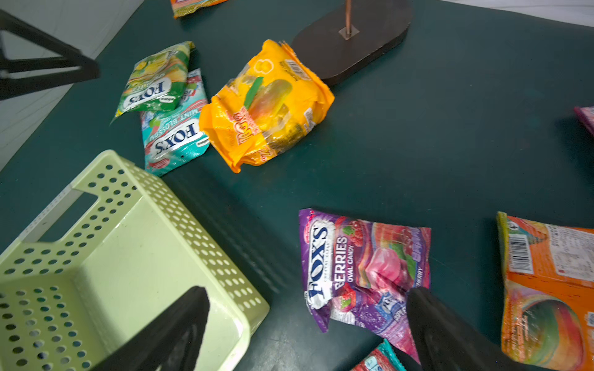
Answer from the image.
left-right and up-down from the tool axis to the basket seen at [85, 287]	33.3 cm left / 18.8 cm down.
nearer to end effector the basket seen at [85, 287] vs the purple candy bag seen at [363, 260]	The purple candy bag.
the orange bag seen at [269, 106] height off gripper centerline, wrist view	4.7 cm up.
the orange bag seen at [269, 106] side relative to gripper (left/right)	Left.
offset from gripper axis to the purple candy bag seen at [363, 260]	6.2 cm right / 8.0 cm down.
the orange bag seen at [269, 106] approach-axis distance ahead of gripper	23.3 cm.
